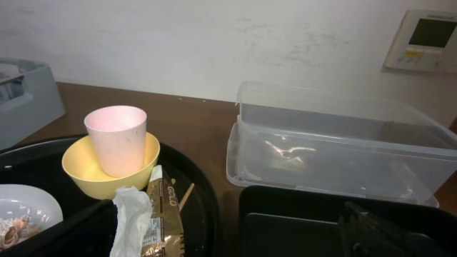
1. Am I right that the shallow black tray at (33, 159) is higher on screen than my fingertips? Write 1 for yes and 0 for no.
1
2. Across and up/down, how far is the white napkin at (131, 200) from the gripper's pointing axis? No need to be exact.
left: 9 cm, down: 8 cm
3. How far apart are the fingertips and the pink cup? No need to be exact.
29 cm
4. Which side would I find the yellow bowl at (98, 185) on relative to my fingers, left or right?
left
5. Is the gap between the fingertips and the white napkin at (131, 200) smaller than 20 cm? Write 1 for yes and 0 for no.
1
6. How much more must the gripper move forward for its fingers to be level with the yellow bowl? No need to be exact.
14 cm
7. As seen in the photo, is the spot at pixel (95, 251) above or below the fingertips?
below
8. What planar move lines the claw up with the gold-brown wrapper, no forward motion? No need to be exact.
left: 6 cm, down: 12 cm
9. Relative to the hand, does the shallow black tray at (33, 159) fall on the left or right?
left
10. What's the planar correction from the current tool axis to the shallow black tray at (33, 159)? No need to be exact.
left: 30 cm, down: 12 cm
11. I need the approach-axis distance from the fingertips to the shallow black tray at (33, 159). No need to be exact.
23 cm
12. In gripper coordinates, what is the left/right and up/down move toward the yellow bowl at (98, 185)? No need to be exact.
left: 15 cm, down: 10 cm
